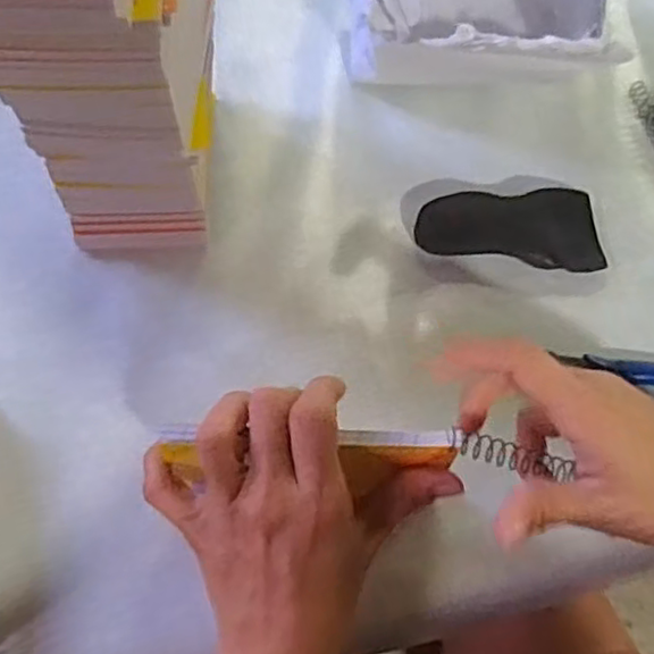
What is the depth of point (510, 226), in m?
0.467
